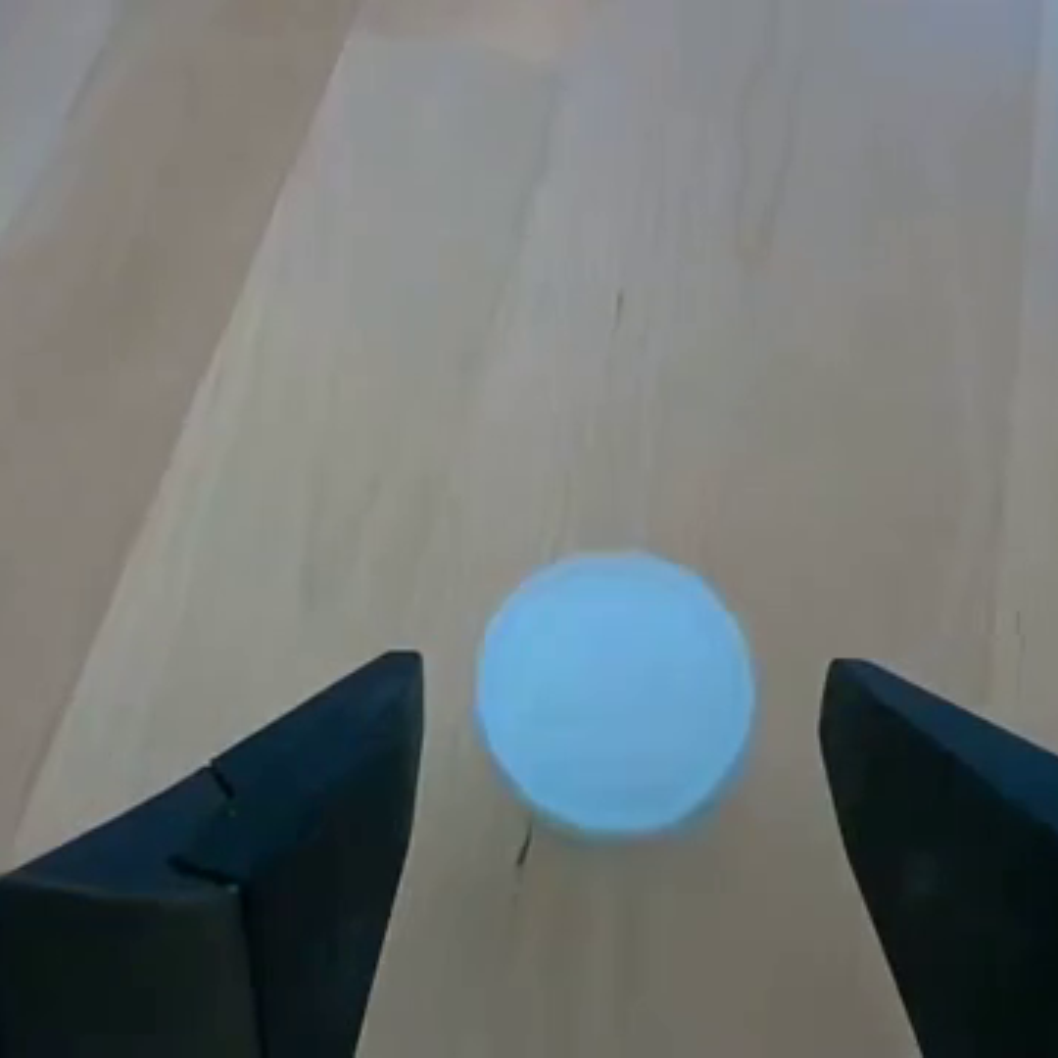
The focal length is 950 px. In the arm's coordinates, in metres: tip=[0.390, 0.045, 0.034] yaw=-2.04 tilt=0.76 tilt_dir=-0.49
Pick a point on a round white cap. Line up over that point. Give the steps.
Round white cap: pixel (615, 697)
Going straight down, the gripper lands at: (628, 703)
Gap right in the picture ≈ -0.003 m
Gap up in the picture ≈ -0.005 m
Picture right, in the arm's axes = (cos(yaw), sin(yaw)) = (cos(-2.04), sin(-2.04)) = (-0.452, -0.892)
Picture up, in the arm's axes = (-sin(yaw), cos(yaw)) = (0.892, -0.452)
Move = gap right × picture right + gap up × picture up = -0.003 × (-0.452, -0.892) + (-0.005) × (0.892, -0.452) = (-0.003, 0.005) m
New position = tip + move = (0.390, 0.045) + (-0.003, 0.005) = (0.387, 0.050) m
Distance to move = √((-0.003)² + 0.005²) = 0.006 m
Already lined up (within 0.02 m)? 0.006 < 0.02, so yes
